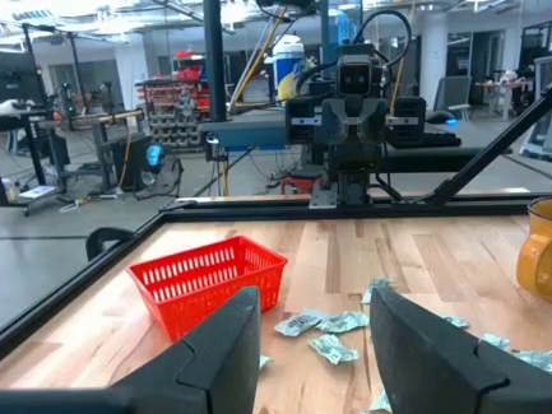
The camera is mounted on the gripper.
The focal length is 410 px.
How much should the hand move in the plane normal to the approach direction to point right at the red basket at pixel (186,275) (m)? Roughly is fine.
The gripper should go 0.12 m to the left and 0.17 m down.
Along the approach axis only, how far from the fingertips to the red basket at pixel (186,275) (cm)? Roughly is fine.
36 cm in the pointing direction.
